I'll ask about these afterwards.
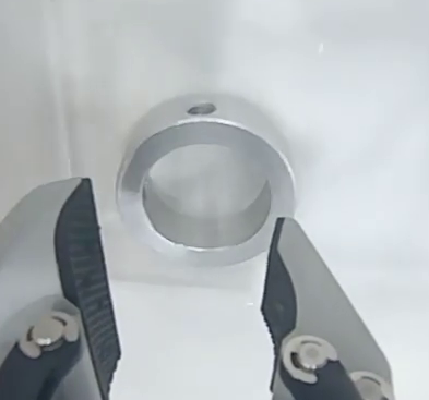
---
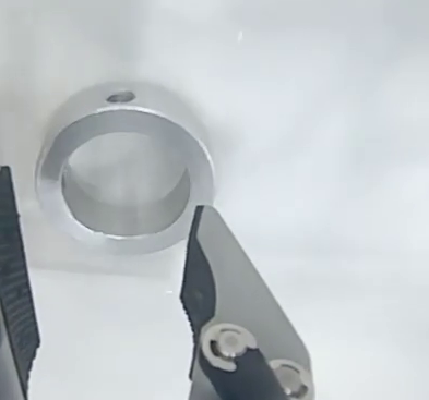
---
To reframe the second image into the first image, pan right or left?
left
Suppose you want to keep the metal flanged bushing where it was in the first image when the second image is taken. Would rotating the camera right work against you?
yes
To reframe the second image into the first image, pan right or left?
left
